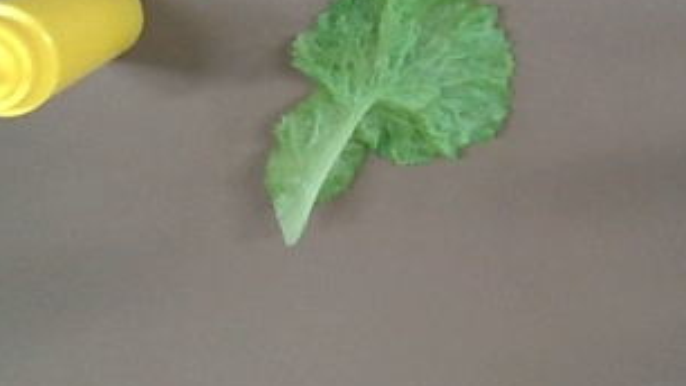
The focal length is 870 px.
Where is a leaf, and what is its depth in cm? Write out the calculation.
Pixel: (409, 61)
Endpoints: (276, 140), (498, 22)
Apparent size = sqrt((498 - 276)^2 + (140 - 22)^2) = 251 px
Physical size ≈ 14.1 cm
Distance from the camera = focal length * physical size / apparent size = 870 * 14.1 / 251 = 48.9 cm
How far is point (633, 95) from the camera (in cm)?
50.9
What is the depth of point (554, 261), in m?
0.533
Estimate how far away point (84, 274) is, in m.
0.528
